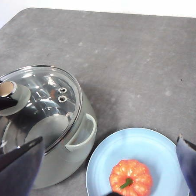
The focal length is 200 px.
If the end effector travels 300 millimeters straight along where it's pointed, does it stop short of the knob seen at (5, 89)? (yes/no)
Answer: No
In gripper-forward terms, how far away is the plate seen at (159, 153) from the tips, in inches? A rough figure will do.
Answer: 9 inches
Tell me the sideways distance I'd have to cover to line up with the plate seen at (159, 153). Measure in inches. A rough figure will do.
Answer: 4 inches to the right
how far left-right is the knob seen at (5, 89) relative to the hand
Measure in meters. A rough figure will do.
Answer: 0.18 meters to the left
